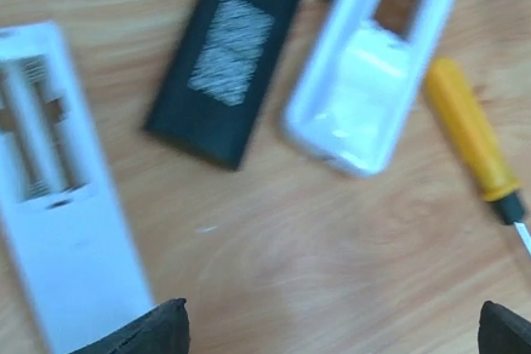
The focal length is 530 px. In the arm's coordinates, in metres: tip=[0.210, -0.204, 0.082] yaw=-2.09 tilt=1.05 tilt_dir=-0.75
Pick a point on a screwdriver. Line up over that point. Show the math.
Screwdriver: pixel (447, 91)
Spot straight below the gripper: (265, 312)
Error right in the picture ≈ 0.081 m
Error up in the picture ≈ 0.104 m
Picture right, in the arm's axes = (cos(yaw), sin(yaw)) = (cos(-2.09), sin(-2.09)) = (-0.496, -0.868)
Picture up, in the arm's axes = (-sin(yaw), cos(yaw)) = (0.868, -0.496)
Move = error right × picture right + error up × picture up = 0.081 × (-0.496, -0.868) + 0.104 × (0.868, -0.496) = (0.050, -0.122) m
Target = tip + move = (0.210, -0.204) + (0.050, -0.122) = (0.260, -0.326) m
Length of the move = √(0.050² + (-0.122)²) = 0.132 m
Lined up already (within 0.02 m)? 0.132 ≥ 0.02, so no
